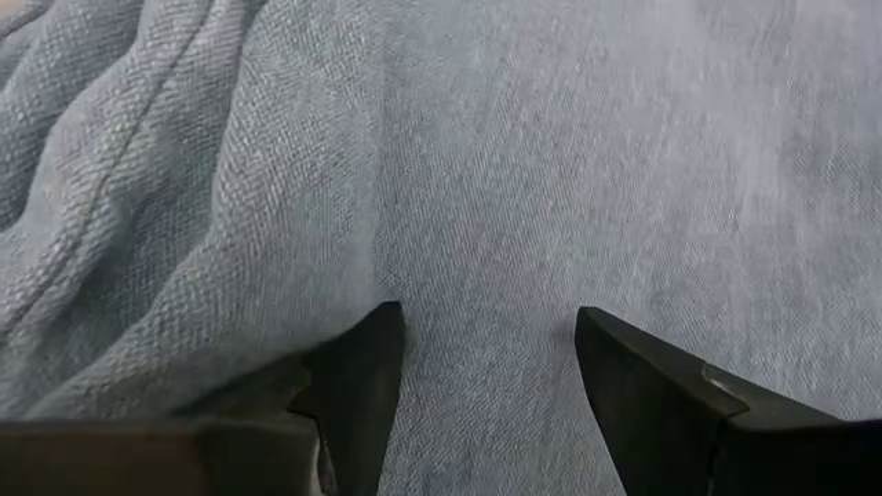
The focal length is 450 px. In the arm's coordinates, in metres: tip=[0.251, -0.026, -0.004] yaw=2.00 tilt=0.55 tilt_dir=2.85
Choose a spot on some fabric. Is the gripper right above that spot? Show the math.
Fabric: at (500, 163)
Going straight down, the gripper lands at: (483, 329)
Error right in the picture ≈ 0.004 m
Error up in the picture ≈ 0.042 m
Picture right, in the arm's axes = (cos(yaw), sin(yaw)) = (cos(2.00), sin(2.00)) = (-0.416, 0.909)
Picture up, in the arm's axes = (-sin(yaw), cos(yaw)) = (-0.909, -0.416)
Move = error right × picture right + error up × picture up = 0.004 × (-0.416, 0.909) + 0.042 × (-0.909, -0.416) = (-0.040, -0.014) m
Target = tip + move = (0.251, -0.026) + (-0.040, -0.014) = (0.211, -0.040) m
Length of the move = √((-0.040)² + (-0.014)²) = 0.042 m
Lined up (within 0.02 m)? 0.042 ≥ 0.02, so no
